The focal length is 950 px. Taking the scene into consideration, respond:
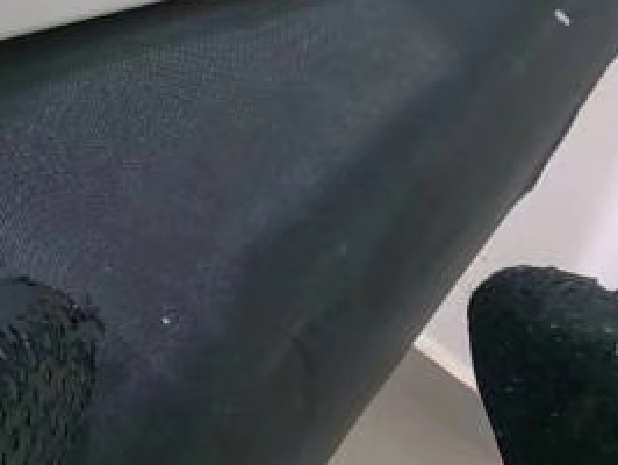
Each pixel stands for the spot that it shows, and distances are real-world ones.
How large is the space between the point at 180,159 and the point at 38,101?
0.079ft

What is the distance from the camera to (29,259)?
0.124 meters

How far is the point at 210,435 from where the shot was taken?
127 millimetres

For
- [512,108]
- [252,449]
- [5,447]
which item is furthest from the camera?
[512,108]

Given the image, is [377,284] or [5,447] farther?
[377,284]

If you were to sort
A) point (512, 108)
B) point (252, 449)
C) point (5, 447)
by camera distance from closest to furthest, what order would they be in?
point (5, 447) → point (252, 449) → point (512, 108)

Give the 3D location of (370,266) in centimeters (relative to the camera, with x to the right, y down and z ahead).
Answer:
(1.0, 0.6, 16.9)

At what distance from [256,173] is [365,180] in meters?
0.024

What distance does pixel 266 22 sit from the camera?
0.187 m

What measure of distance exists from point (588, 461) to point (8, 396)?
0.046m

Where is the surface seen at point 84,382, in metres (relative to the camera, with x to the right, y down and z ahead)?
(-0.024, 0.016, 0.098)

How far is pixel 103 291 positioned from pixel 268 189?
0.040 m

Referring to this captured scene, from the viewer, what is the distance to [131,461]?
114 millimetres

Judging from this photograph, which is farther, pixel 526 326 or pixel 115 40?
pixel 115 40

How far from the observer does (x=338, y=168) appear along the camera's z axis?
170mm

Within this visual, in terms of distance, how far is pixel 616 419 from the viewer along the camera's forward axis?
0.076m

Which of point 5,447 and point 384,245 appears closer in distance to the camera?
point 5,447

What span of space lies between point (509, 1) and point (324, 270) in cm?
11.4

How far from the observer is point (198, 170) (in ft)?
0.497

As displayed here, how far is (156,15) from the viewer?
17.2 cm

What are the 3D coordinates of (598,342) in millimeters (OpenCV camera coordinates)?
(24, 9, 81)

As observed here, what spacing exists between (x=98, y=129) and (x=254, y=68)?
40 millimetres

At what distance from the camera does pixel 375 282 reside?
171 mm
